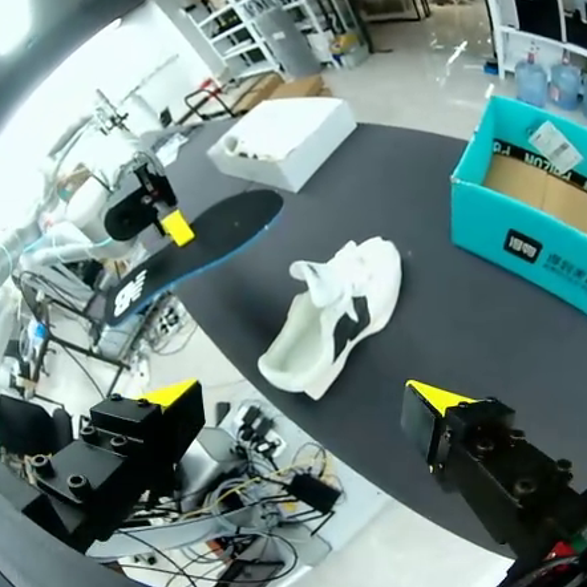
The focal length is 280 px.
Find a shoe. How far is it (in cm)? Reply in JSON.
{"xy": [348, 302], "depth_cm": 39.3}
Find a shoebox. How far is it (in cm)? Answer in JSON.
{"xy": [280, 142], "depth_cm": 73.6}
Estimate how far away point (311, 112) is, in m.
0.74
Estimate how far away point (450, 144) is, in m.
0.55
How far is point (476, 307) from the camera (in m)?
0.39
